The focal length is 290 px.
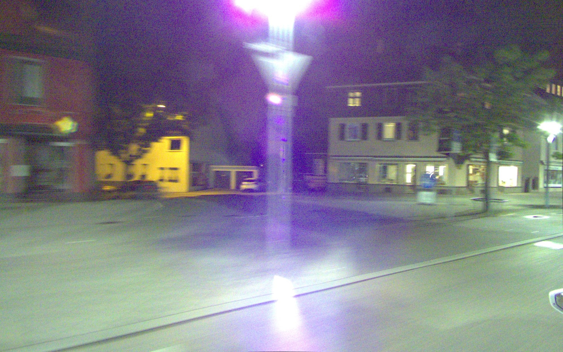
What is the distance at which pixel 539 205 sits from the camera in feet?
50.2

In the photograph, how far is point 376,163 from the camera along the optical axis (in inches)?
1030

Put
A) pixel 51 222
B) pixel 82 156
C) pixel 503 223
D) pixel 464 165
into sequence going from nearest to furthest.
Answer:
pixel 51 222 → pixel 503 223 → pixel 82 156 → pixel 464 165

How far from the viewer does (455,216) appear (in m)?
11.0

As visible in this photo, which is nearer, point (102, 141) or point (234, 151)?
point (102, 141)

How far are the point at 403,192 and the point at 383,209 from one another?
439 inches

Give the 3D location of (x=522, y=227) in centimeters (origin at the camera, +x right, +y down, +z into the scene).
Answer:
(722, 144, 872)

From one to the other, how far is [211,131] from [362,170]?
63.1ft

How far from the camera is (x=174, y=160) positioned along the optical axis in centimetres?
3131

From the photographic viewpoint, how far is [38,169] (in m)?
14.6

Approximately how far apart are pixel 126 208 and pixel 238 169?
77.9ft

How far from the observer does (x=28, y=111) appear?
40.1 ft

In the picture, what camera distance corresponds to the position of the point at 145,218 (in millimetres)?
9618

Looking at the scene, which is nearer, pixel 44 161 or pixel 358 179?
pixel 44 161

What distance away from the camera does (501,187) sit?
27338 millimetres

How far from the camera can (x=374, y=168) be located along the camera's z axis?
26.2 meters

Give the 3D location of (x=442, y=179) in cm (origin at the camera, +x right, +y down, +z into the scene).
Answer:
(1369, 8, 2491)

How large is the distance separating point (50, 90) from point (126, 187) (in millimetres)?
11088

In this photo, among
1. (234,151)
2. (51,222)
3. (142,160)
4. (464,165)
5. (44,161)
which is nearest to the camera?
(51,222)

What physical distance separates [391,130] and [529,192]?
1233 cm

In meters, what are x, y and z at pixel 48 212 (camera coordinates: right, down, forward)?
(-8.10, 1.13, 9.96)

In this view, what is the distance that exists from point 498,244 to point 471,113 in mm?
8476

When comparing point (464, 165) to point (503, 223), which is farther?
point (464, 165)
